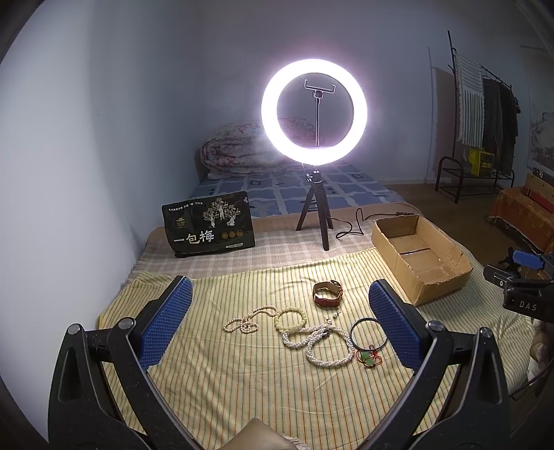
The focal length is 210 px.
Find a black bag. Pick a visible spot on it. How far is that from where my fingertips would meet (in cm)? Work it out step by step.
Where the fingertips would meet: at (277, 274), depth ≈ 13.1 cm
Black bag: at (216, 224), depth ≈ 54.3 cm
Ahead = object depth - fingertip depth = 54.3 - 13.1 = 41.2 cm
Right of the fingertips ≈ -16.1 cm
Down from the fingertips ≈ -2.1 cm
Total distance = √(ahead² + right² + down²) = √(41.2² + (-16.1)² + (-2.1)²) = 44.3 cm
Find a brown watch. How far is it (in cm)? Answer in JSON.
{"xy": [333, 286], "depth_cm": 40.8}
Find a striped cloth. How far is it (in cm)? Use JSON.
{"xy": [218, 380], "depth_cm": 25.0}
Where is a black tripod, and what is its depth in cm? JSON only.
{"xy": [314, 175], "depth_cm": 53.0}
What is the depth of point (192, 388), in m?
0.230
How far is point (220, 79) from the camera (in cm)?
131.5
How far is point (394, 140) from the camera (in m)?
1.731
